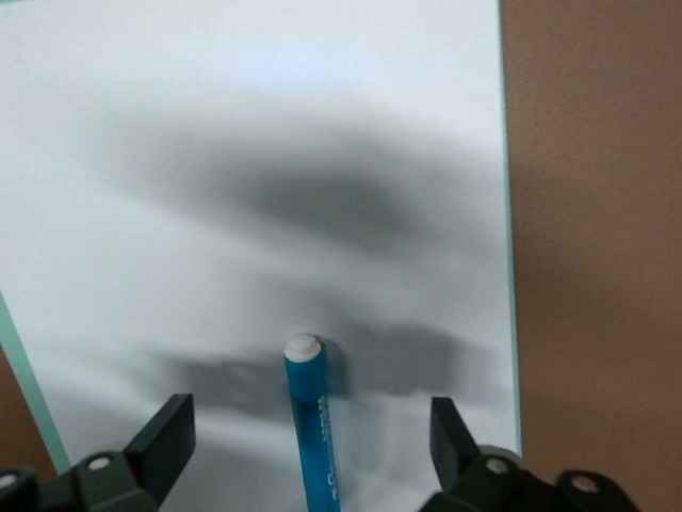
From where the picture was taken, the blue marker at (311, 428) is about 7 inches away.
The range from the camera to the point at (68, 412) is 7 inches.
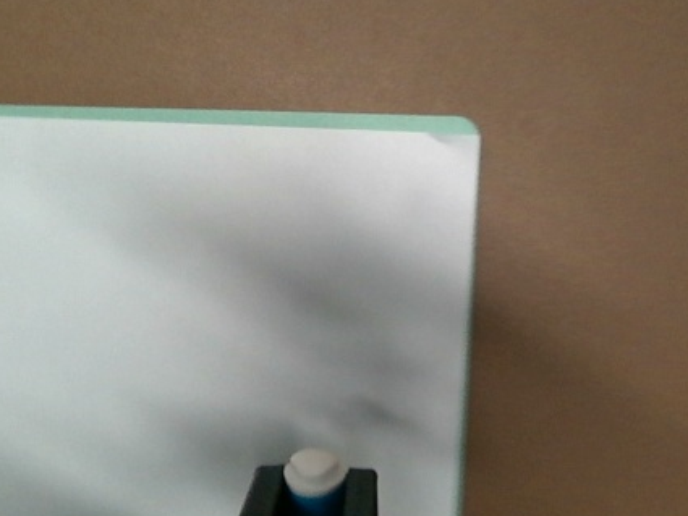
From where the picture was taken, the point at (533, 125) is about 9 inches away.
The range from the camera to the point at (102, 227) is 10 inches.
